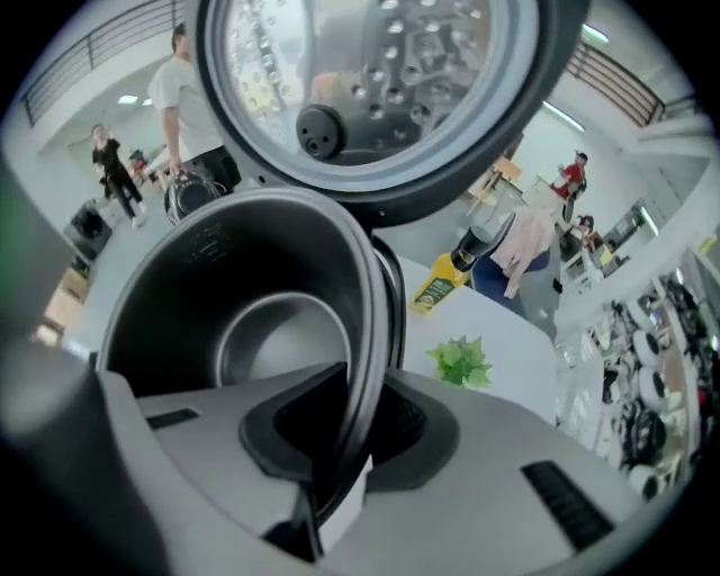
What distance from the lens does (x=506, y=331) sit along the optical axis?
13.48 inches

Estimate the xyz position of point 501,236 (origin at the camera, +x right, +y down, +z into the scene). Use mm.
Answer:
(668, -216, 641)

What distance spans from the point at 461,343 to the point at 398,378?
0.203 metres

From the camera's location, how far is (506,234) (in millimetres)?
631

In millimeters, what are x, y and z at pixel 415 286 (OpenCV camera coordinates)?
(131, 8, 375)

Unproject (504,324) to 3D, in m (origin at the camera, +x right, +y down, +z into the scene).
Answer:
(0.376, 0.107, 0.350)

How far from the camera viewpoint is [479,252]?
0.187 metres

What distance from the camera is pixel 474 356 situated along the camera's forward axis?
0.725 feet

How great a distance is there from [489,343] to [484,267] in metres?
0.667

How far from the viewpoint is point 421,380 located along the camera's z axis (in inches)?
3.61

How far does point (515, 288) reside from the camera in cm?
75.8

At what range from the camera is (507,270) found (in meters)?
0.769

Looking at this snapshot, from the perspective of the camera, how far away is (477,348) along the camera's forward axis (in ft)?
0.733

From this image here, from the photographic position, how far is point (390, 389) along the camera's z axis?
0.090 m
